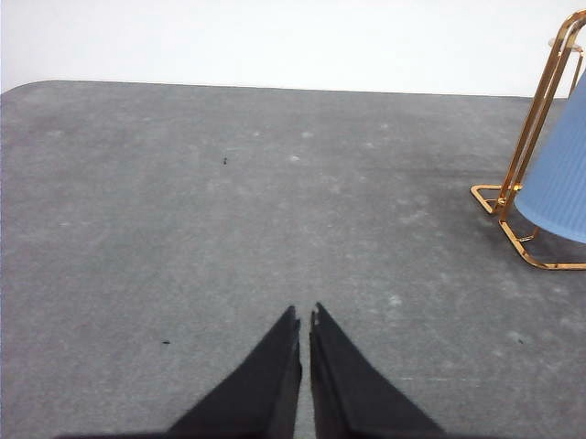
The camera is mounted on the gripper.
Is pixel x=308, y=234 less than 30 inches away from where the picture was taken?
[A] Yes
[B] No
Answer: [A]
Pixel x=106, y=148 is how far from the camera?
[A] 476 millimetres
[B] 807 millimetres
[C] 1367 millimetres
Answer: [A]
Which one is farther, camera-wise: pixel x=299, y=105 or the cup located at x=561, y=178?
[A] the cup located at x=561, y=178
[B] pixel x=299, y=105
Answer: [B]
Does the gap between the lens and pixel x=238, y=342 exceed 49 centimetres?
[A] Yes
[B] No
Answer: [B]
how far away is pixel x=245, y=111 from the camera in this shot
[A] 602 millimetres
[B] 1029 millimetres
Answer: [A]
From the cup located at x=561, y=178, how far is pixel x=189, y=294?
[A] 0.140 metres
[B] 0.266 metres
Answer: [B]
